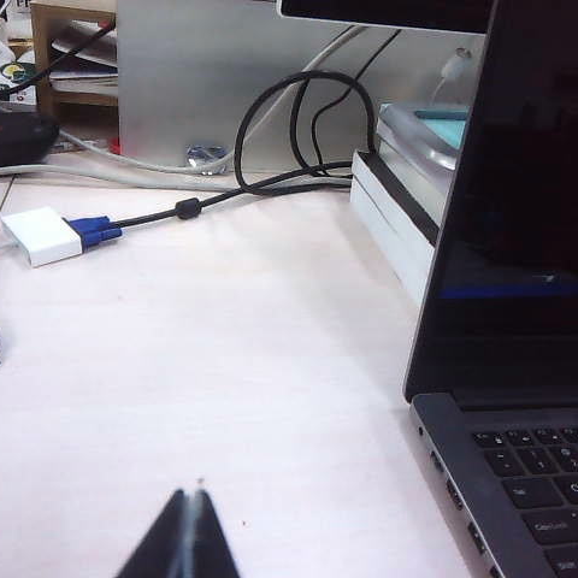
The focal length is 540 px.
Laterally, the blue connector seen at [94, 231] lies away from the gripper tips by 10.8 cm left.
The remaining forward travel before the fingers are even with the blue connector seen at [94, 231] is 32.0 cm.
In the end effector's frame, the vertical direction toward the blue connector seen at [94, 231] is down.
